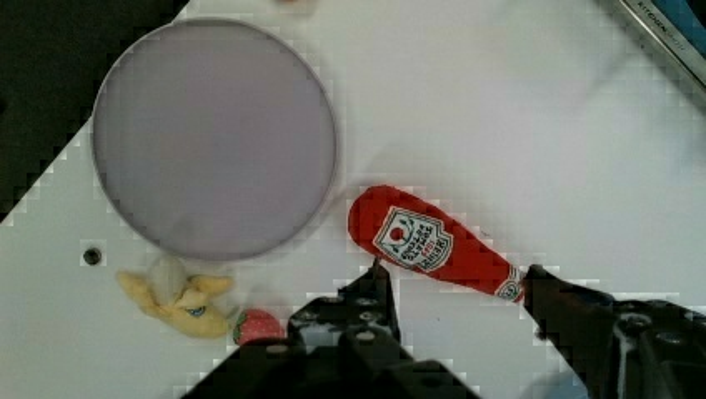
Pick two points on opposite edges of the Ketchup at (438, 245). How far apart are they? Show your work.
Physical size: about 6.0 cm
Edges: (428, 275), (450, 216)
Apparent size = sqrt((450 - 428)^2 + (275 - 216)^2) = 63 px
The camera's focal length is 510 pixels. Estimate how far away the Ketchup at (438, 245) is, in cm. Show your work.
Distance from the camera = focal length * physical size / apparent size = 510 * 6.0 / 63 = 48.6 cm
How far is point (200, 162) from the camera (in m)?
0.503
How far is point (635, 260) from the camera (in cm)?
53.8
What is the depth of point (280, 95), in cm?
50.4
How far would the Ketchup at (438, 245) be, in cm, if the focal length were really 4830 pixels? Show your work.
Distance from the camera = focal length * physical size / apparent size = 4830 * 6.0 / 63 = 460.0 cm
